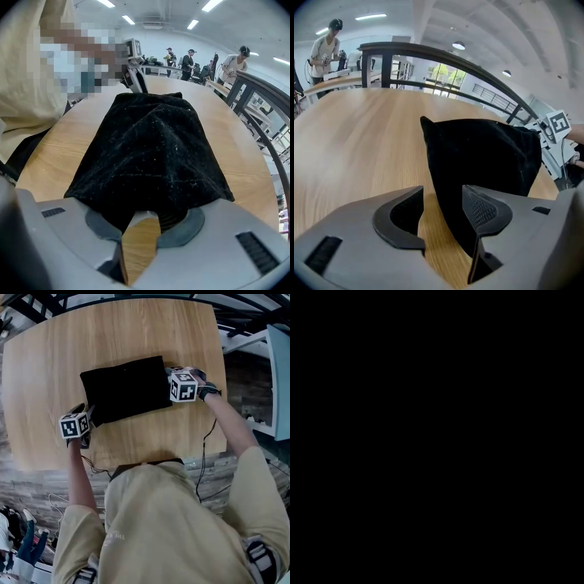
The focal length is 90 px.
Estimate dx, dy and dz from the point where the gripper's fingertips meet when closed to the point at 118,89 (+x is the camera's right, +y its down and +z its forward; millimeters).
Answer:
(-135, -339, 276)

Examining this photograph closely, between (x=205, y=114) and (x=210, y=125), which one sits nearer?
(x=210, y=125)

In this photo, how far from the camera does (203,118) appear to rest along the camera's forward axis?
25.5cm

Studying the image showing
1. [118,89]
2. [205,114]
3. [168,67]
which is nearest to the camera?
[205,114]

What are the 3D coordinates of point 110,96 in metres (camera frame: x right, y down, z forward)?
(-0.154, -0.215, 0.330)

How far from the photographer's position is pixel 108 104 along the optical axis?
0.912ft

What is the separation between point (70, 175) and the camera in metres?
0.127

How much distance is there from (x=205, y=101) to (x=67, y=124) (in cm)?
59.7

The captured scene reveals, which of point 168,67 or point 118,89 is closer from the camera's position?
point 118,89

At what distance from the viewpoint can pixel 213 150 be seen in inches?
6.83

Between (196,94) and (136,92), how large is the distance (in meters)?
0.381

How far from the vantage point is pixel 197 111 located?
0.277 metres

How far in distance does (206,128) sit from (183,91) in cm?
32.7

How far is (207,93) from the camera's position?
17.70 inches

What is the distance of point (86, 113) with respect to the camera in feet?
0.810

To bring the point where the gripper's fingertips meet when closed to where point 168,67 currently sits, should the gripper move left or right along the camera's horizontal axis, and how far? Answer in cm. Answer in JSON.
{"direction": "right", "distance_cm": 64.6}

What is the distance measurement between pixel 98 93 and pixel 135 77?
0.233 m

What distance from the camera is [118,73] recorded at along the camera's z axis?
0.740 feet

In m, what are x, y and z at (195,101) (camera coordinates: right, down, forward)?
(0.239, -0.206, 0.339)

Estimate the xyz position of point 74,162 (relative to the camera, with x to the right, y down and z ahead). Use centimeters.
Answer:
(-14.5, 3.6, 14.4)

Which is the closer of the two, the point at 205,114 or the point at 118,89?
the point at 205,114

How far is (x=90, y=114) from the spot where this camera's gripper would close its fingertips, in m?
0.264

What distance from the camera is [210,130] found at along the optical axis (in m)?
0.217

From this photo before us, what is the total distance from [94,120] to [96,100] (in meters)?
0.152

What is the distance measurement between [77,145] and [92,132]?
4.7 centimetres

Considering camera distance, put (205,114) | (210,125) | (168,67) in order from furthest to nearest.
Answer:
1. (168,67)
2. (205,114)
3. (210,125)
